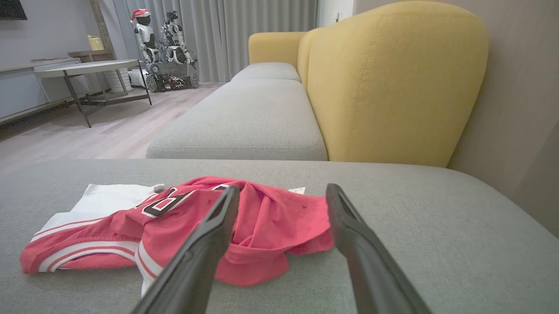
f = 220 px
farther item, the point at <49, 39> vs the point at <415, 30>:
point at <49, 39>
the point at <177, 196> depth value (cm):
21.2
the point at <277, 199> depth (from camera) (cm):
23.5
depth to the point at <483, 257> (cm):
25.1
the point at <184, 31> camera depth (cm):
321.6
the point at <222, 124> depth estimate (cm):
69.7
